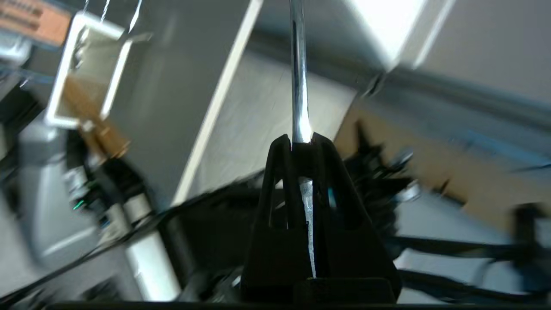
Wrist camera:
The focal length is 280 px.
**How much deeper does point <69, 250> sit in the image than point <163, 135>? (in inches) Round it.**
15 inches

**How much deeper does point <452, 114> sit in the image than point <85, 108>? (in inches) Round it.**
5 inches

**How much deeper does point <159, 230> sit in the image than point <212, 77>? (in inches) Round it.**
5 inches

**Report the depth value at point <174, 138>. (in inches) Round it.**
16 inches

